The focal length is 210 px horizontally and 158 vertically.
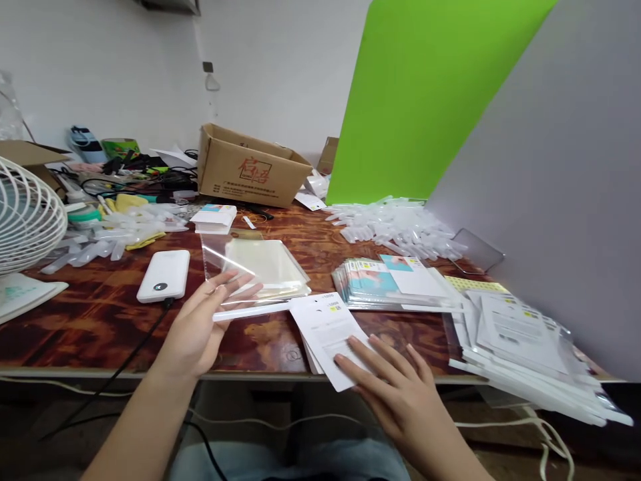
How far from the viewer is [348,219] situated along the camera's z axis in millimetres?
709

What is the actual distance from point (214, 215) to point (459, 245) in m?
0.68

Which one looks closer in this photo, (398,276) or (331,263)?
(398,276)

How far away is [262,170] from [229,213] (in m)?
0.19

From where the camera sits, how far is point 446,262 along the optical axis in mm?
582

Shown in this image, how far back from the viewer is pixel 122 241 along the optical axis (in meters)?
0.41

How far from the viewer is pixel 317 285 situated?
1.385 ft

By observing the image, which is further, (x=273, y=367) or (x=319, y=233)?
(x=319, y=233)

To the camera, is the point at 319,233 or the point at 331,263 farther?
the point at 319,233

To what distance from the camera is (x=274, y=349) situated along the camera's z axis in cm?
29.2

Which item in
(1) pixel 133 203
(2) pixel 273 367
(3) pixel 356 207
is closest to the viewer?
(2) pixel 273 367

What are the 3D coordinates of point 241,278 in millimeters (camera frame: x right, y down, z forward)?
(-106, 68, 265)

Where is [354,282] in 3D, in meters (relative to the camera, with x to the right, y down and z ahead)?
(0.060, 0.103, 0.399)

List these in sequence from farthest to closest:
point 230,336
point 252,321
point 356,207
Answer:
point 356,207 → point 252,321 → point 230,336

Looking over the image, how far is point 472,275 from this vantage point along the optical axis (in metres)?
0.57

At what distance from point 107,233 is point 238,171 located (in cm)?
38.1

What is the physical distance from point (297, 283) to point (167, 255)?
0.906 feet

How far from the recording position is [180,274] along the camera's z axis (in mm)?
352

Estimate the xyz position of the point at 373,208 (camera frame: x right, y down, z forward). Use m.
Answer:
(0.175, -0.143, 0.759)

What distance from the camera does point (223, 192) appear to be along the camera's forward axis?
0.59m

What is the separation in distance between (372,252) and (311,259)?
6.69 inches

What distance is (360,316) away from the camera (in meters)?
0.38

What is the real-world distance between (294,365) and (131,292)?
0.32 metres
